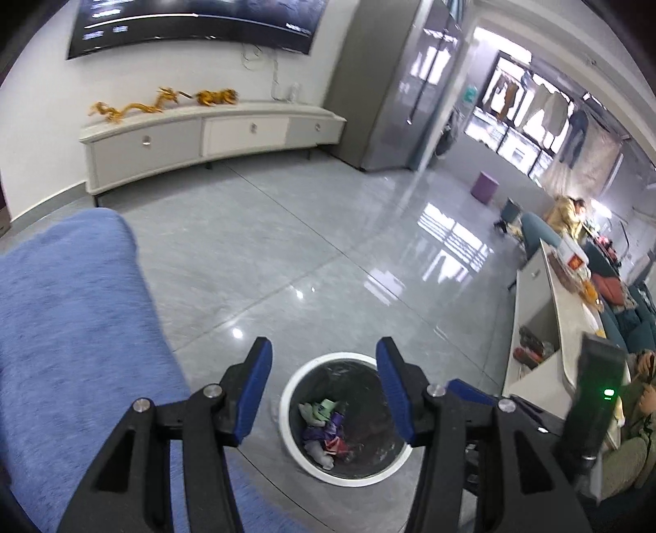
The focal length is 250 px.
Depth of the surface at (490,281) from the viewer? It's roughly 137 cm from the lens.
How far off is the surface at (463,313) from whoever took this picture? The depth is 106 cm.
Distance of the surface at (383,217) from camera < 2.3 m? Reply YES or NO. YES
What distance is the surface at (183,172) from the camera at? 124 cm from the camera.
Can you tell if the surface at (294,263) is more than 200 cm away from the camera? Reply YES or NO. NO
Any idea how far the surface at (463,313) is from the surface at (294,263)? Close to 81 cm.
